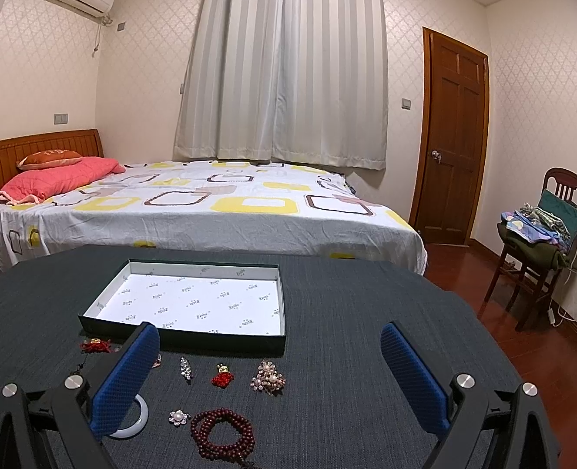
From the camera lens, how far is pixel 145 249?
68.3 cm

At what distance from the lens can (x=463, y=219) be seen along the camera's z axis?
2288 mm

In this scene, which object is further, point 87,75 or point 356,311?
point 87,75

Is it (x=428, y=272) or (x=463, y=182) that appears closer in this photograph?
(x=428, y=272)

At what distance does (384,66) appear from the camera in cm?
176.3

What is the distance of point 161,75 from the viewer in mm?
1805

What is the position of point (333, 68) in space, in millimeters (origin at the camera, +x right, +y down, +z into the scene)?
(365, -1285, 1763)

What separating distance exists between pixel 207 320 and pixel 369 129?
1.987m

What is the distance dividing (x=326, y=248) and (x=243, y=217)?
0.243 metres

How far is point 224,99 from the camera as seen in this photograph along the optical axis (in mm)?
1813

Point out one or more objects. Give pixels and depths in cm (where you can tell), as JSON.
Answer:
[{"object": "pearl cluster brooch", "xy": [268, 378], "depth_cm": 29.3}, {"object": "white bangle", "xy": [139, 423]}, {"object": "red knot charm", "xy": [96, 345], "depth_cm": 29.4}, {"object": "small flower brooch", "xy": [179, 418], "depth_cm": 22.7}, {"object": "wooden door", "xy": [454, 143], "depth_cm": 201.7}, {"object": "dark red bead bracelet", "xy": [223, 434]}]

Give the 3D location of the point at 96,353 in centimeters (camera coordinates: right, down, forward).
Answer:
(-28.1, 17.4, 29.1)

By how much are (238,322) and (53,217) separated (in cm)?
86.2

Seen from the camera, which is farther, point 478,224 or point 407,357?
point 478,224

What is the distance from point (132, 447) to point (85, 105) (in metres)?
2.619

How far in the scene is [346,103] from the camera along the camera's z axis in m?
1.873

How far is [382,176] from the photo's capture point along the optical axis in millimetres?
2137

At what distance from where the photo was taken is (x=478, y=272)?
5.988 ft
